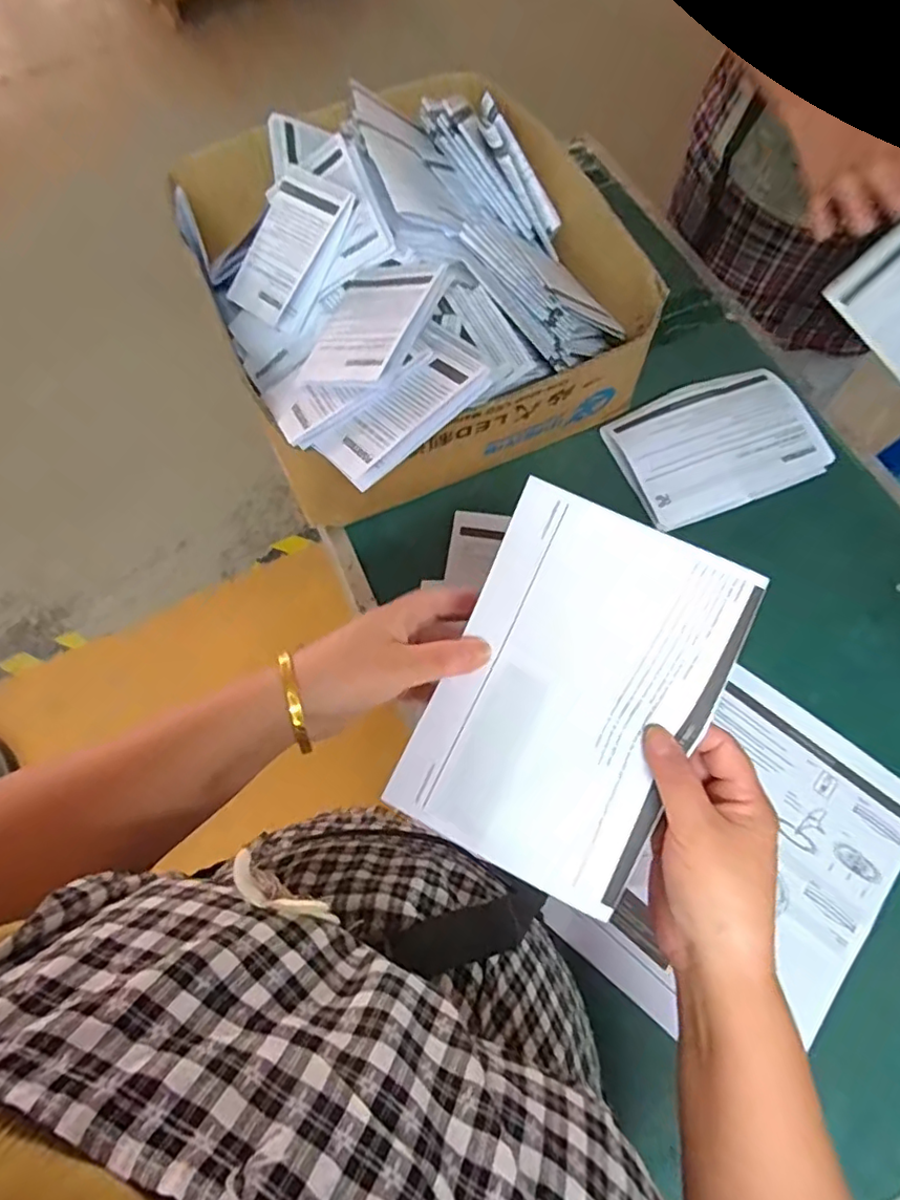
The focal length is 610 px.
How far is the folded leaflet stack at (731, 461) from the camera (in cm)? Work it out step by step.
Opposite edges: (626, 480), (808, 410)
True size ≈ 22.2 cm
Apparent size = sqrt((808 - 626)^2 + (480 - 410)^2) = 195 px
Distance = focal length * true size / apparent size = 610 * 22.2 / 195 = 69.4 cm
